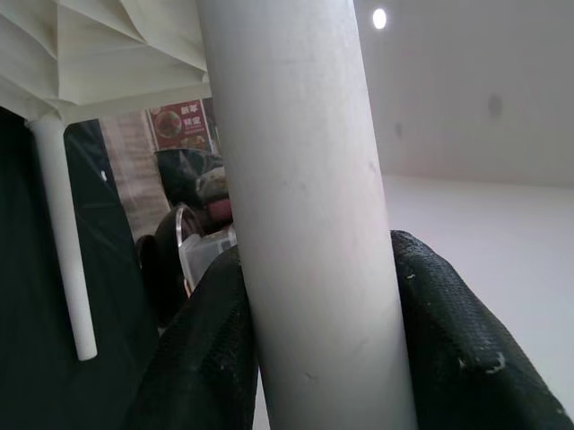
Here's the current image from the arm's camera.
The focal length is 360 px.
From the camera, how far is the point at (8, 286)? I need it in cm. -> Approximately 45.7 cm.
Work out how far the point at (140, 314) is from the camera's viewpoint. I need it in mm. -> Approximately 849 mm.
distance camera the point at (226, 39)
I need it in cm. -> Approximately 6.4 cm.
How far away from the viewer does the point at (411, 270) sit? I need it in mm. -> Approximately 73 mm.
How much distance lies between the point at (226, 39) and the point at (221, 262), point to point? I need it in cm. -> Approximately 4.5 cm.
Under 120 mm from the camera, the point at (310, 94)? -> Yep.
